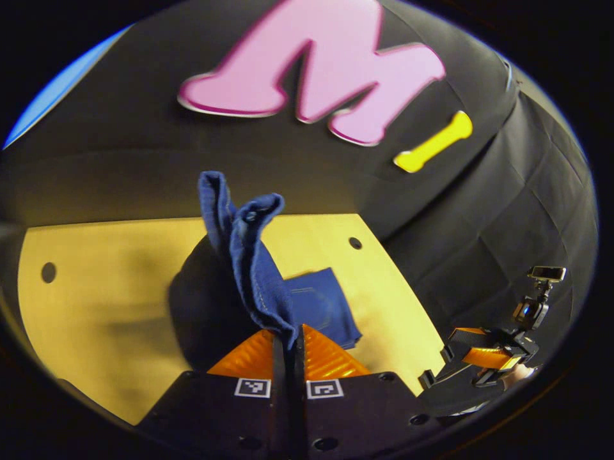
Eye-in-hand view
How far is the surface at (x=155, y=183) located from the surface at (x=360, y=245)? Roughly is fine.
58cm
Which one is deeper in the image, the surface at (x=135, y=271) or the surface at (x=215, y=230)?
the surface at (x=135, y=271)
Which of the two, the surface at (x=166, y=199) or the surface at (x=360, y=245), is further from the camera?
the surface at (x=360, y=245)
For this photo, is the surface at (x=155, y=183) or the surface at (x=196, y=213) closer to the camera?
the surface at (x=155, y=183)
